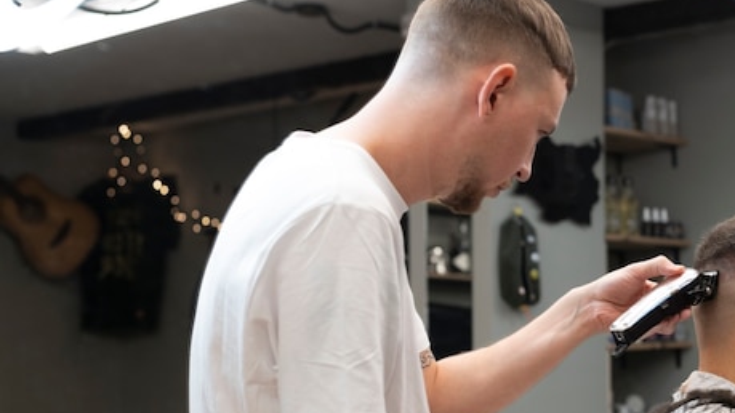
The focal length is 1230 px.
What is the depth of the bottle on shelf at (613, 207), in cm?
619.9
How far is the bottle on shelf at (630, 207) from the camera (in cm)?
627.0
